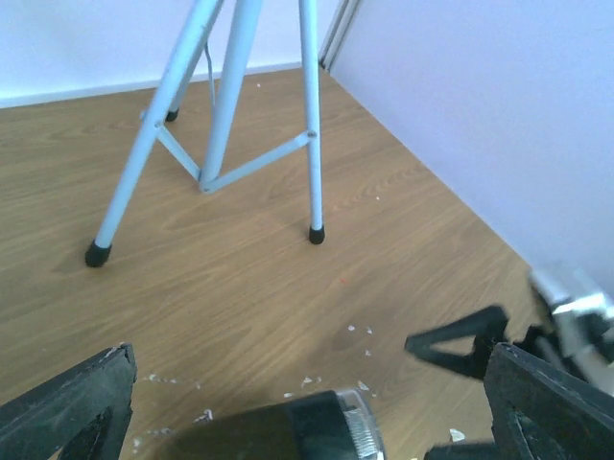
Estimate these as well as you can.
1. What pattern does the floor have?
The floor has a brown wood-grain pattern.
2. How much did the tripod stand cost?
Can't tell from the photo.
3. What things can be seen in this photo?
A tripod stand, a wooden floor, walls, a dark rounded object, small pale bits and gripper parts.
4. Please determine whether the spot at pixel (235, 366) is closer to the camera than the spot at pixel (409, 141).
yep
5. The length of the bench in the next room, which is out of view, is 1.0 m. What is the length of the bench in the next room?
1.0 m
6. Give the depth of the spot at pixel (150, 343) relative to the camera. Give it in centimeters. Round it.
33 centimeters
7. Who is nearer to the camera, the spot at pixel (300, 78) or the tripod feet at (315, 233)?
the tripod feet at (315, 233)
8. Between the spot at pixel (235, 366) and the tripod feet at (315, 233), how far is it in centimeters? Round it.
18 centimeters
